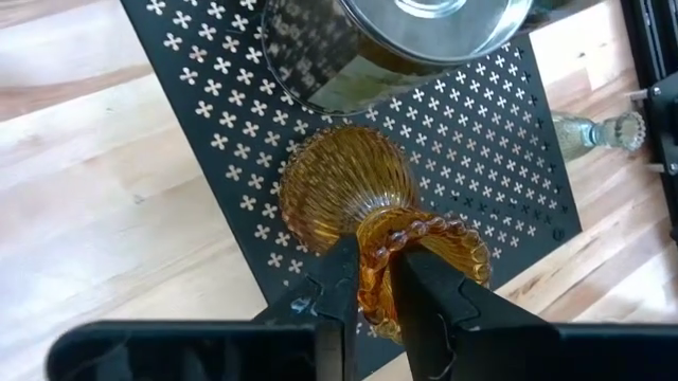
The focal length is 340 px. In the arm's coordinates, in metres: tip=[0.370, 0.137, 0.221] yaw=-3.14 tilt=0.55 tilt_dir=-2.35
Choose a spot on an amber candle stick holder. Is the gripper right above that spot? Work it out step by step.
Amber candle stick holder: pixel (355, 201)
Where the gripper would land: (305, 235)
Error right in the image ≈ -0.001 m
Error up in the image ≈ 0.017 m
Image right, in the arm's axes = (cos(yaw), sin(yaw)) = (cos(-3.14), sin(-3.14)) = (-1.000, -0.002)
Image up, in the arm's axes = (-sin(yaw), cos(yaw)) = (0.002, -1.000)
Move = error right × image right + error up × image up = -0.001 × (-1.000, -0.002) + 0.017 × (0.002, -1.000) = (0.001, -0.017) m
New position = tip + move = (0.370, 0.137) + (0.001, -0.017) = (0.371, 0.120) m
Distance to move = √(0.001² + (-0.017)²) = 0.017 m
Lined up (within 0.02 m)? 0.017 < 0.02, so yes
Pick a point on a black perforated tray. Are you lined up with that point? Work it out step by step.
Black perforated tray: pixel (478, 138)
Where the gripper would land: (305, 235)
Error right in the image ≈ 0.102 m
Error up in the image ≈ 0.056 m
Image right, in the arm's axes = (cos(yaw), sin(yaw)) = (cos(-3.14), sin(-3.14)) = (-1.000, -0.002)
Image up, in the arm's axes = (-sin(yaw), cos(yaw)) = (0.002, -1.000)
Move = error right × image right + error up × image up = 0.102 × (-1.000, -0.002) + 0.056 × (0.002, -1.000) = (-0.102, -0.056) m
New position = tip + move = (0.370, 0.137) + (-0.102, -0.056) = (0.268, 0.081) m
Distance to move = √((-0.102)² + (-0.056)²) = 0.116 m
Lined up (within 0.02 m)? 0.116 ≥ 0.02, so no
